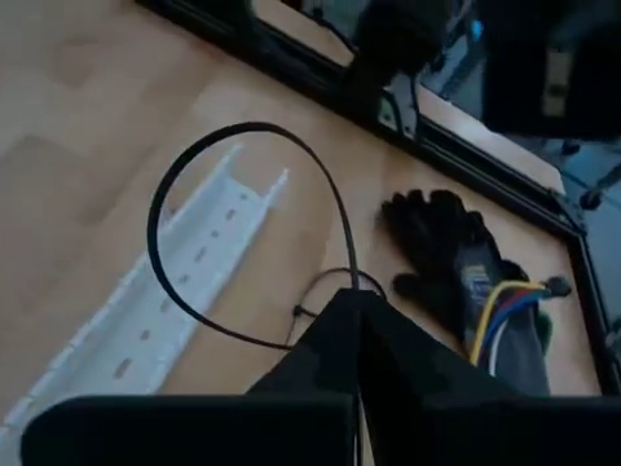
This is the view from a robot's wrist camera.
Q1. camera to the black frame rail seen at (286, 79) distance pls
I need it in cm.
A1. It's about 50.5 centimetres away.

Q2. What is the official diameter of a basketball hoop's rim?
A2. 18 inches (about 46 cm)

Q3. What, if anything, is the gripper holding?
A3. The gripper is holding a thin black strip, resembling a cable tie, that is bent into a loop.

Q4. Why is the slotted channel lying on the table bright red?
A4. The slotted channel is not red; it is white.

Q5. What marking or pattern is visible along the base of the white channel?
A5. A row of elongated slots

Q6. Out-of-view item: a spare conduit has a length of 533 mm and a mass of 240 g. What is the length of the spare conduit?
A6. The spare conduit has a length of 533 mm.

